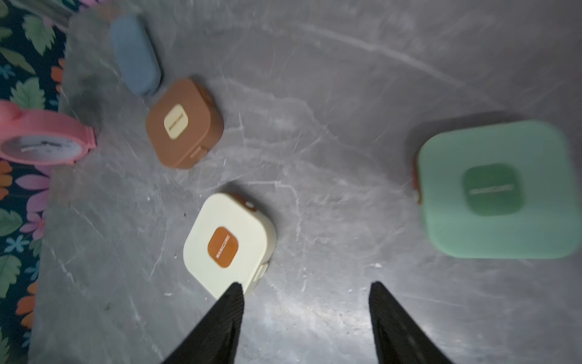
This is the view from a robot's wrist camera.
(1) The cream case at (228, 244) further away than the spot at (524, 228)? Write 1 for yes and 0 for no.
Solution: 1
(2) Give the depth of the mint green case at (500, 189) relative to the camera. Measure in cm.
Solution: That's 17.3 cm.
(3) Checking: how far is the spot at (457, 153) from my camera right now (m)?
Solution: The depth is 0.187 m.
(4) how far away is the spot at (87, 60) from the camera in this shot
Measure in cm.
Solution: Close to 44.8 cm.
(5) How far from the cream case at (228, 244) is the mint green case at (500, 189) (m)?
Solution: approx 0.279 m
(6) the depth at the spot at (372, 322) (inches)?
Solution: Somewhere near 3.4 in.
